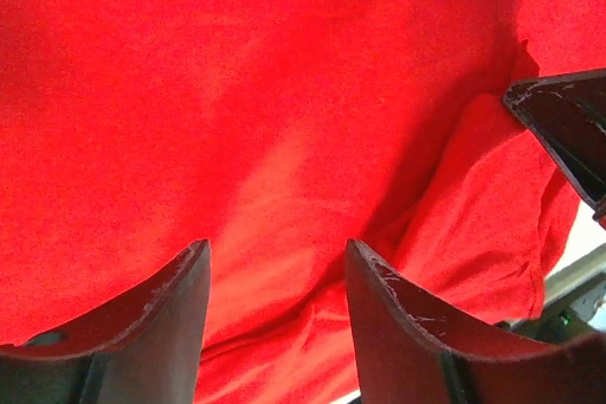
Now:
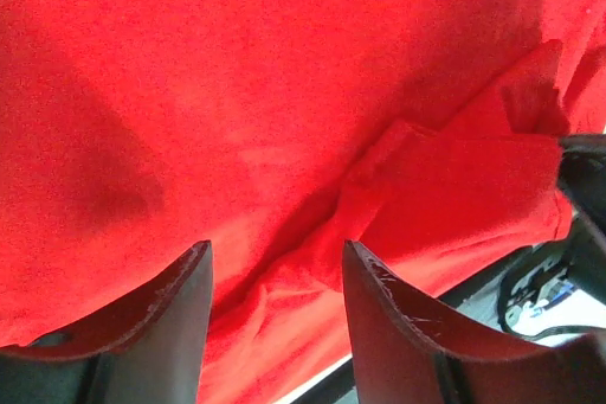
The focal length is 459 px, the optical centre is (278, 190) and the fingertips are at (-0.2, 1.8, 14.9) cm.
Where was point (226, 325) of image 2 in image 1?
[282, 334]
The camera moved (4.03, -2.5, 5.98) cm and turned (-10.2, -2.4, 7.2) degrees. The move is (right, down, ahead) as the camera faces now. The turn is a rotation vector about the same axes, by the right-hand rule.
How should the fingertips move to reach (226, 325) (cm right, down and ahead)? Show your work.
Same point in image 1: (282, 334)
Lens distortion: small
Corrected for the turn = (282, 334) rotated by (10.2, 2.4, -7.2) degrees = (313, 246)
Disparity in x = 313 − 226 = 87 px
Pixels from centre = 313 − 278 = 35 px
Depth = (focal length × move right − pixels from centre × move ahead) / disparity = (459 × 4.03 − 35 × 5.98) / 87 = (1849.77 − 209.3) / 87 = 1640.47 / 87 = 18.9 cm
Right of the camera = (x − centre x) × depth / focal length = (226 − 278) × 18.9 / 459 = -2.1 cm
Down from the camera = (y − centre y) × depth / focal length = (325 − 190) × 18.9 / 459 = 5.6 cm
From the fingertips = (right, down, depth) − fingertips = (-2.1, 5.6, 18.9) − (-0.2, 1.8, 14.9) = (-1.9, 3.8, 4.0) cm
Between the fingers? no
